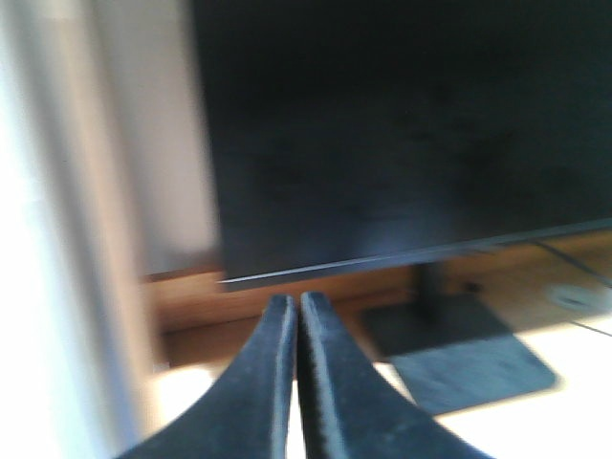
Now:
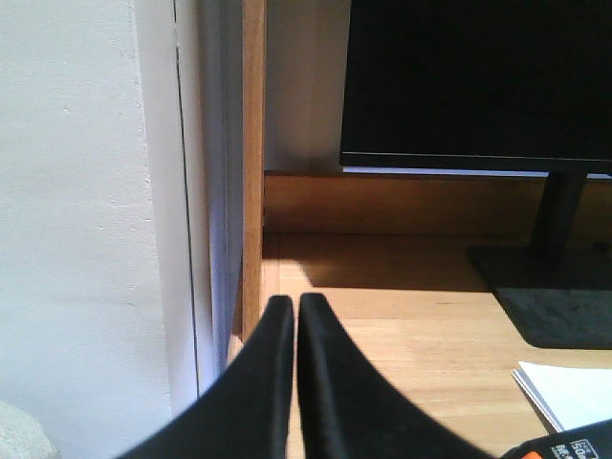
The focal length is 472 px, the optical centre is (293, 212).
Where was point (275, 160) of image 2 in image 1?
[161, 260]
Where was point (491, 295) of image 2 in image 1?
[386, 366]
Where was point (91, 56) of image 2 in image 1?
out of view
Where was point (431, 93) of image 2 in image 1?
[295, 214]
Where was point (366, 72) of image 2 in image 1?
[229, 206]
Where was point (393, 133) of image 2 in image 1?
[266, 255]
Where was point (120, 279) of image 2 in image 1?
out of view
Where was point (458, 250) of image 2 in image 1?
[352, 317]
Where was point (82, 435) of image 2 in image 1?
out of view
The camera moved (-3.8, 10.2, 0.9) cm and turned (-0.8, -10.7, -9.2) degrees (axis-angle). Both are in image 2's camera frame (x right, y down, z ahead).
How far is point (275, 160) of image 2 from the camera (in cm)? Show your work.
Same point in image 1: (161, 260)
Lens distortion: small
Corrected for the turn = (161, 260) rotated by (0.8, 10.7, 9.2) degrees = (247, 238)
Disparity in y = 238 - 160 = 78 px
Pixels from centre = 238 - 212 = 26 px
Depth = (focal length * move down - pixels from centre * move ahead) / disparity = (472 * 10.2 - 26 * 0.9) / 78 = (4814.4 - 23.4) / 78 = 4791 / 78 = 61.4 cm
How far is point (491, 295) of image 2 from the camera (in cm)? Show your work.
Same point in image 1: (386, 366)
Lens distortion: small
Corrected for the turn = (386, 366) rotated by (0.8, 10.7, 9.2) degrees = (454, 387)
Disparity in y = 387 - 295 = 92 px
Pixels from centre = 387 - 212 = 175 px
Depth = (focal length * move down - pixels from centre * move ahead) / disparity = (472 * 10.2 - 175 * 0.9) / 92 = (4814.4 - 157.5) / 92 = 4656.9 / 92 = 50.6 cm
